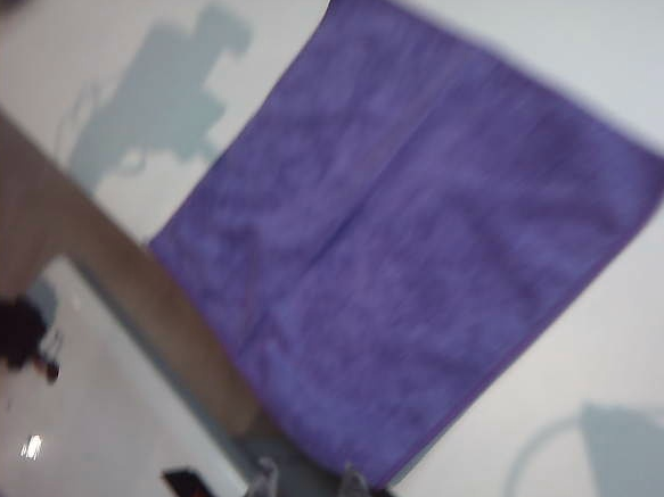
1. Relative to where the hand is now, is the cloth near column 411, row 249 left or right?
Right
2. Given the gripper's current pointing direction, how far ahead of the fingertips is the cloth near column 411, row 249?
0.248 m
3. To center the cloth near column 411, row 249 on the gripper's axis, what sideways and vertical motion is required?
Right 0.039 m and down 0.092 m
